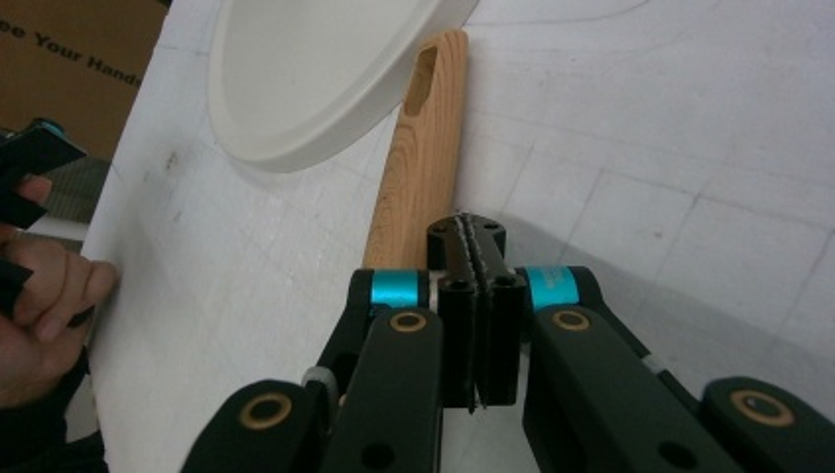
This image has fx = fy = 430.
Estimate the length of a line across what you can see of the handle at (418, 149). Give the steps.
Actual size ≈ 1.9 cm
Edges: (392, 143), (455, 159)
Size in the image = sqrt((455 - 392)^2 + (159 - 143)^2) = 65 px
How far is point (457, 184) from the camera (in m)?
0.120
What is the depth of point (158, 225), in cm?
28.4
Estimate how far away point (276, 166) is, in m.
0.182
